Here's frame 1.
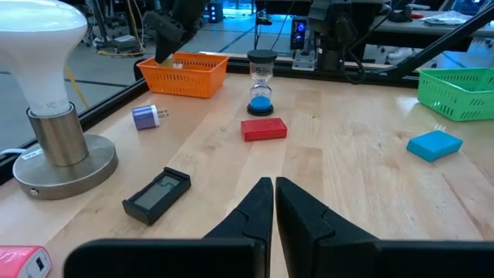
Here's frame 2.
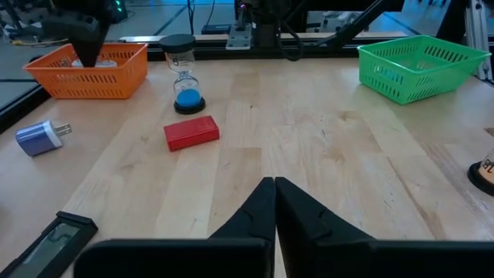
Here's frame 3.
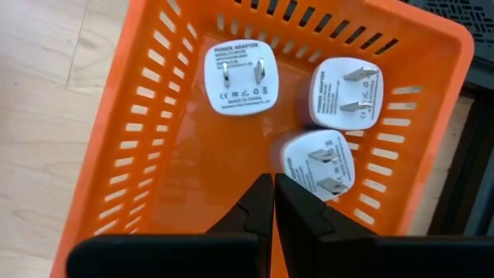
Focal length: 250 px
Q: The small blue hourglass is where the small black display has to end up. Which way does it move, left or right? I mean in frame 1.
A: Right.
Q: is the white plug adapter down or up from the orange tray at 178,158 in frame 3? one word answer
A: Up.
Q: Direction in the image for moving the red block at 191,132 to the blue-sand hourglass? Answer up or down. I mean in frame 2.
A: Up.
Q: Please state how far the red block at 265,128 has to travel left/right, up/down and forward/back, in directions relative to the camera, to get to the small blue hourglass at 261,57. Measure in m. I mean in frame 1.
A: Left by 0.00 m, up by 0.11 m, forward by 0.01 m.
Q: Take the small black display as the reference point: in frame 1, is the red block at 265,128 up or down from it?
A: Up.
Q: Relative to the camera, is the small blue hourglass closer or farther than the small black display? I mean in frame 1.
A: Farther.
